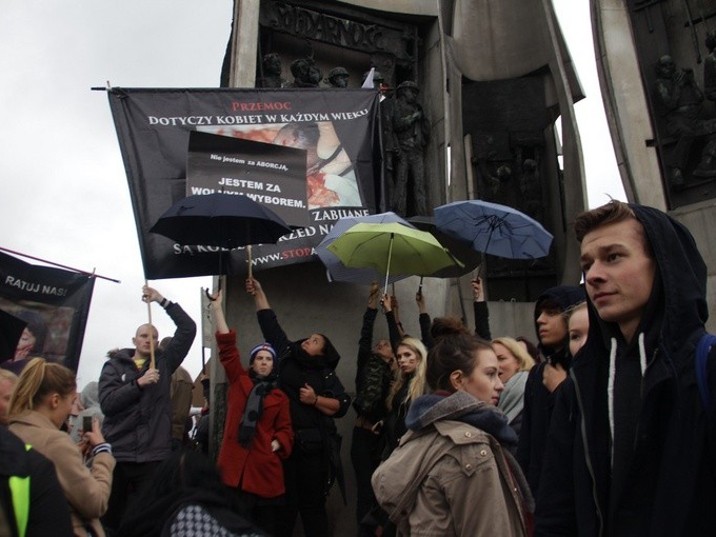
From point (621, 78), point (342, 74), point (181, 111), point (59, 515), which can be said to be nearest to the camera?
point (59, 515)

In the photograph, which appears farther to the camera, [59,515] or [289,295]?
[289,295]

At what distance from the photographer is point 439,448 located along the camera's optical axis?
2.96 m

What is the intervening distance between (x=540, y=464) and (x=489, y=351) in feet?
2.06

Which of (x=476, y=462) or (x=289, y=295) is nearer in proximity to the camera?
(x=476, y=462)

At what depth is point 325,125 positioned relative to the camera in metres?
8.78

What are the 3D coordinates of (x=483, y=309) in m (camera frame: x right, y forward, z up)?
(1.19, 7.19, -0.38)

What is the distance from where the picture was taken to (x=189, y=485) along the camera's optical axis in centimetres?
286

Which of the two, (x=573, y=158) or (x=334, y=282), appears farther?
(x=573, y=158)

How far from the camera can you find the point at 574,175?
13363 millimetres

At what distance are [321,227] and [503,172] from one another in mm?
7072

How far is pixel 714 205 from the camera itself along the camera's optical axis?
11369 millimetres

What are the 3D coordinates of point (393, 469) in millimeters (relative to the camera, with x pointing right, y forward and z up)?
(140, 3005, -796)

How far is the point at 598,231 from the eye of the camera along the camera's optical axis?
7.42 ft

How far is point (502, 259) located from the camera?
46.4 feet

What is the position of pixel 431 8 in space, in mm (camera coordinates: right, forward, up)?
(1097, 11354, 3891)

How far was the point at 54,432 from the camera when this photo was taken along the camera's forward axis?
3.39 m

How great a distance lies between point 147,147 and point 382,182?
2.69 metres

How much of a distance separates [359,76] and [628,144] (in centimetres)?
472

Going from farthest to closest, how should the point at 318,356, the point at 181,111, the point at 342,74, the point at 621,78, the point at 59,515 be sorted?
the point at 621,78, the point at 342,74, the point at 181,111, the point at 318,356, the point at 59,515

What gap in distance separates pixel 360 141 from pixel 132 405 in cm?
415

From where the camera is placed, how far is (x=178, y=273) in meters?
7.41

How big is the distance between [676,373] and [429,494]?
4.15 ft
